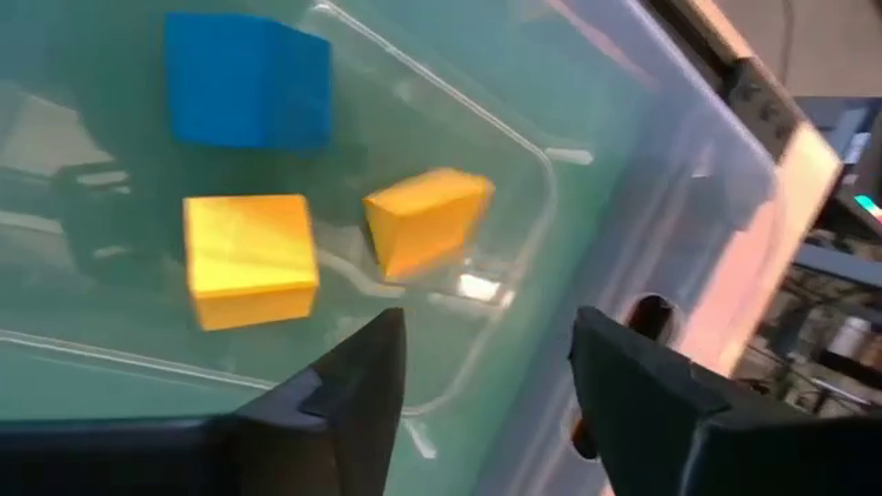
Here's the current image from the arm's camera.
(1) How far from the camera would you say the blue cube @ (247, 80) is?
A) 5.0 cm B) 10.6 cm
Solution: B
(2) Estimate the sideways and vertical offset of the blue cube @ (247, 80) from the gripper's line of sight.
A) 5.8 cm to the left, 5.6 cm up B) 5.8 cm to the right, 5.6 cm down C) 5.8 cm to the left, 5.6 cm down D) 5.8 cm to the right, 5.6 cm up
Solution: A
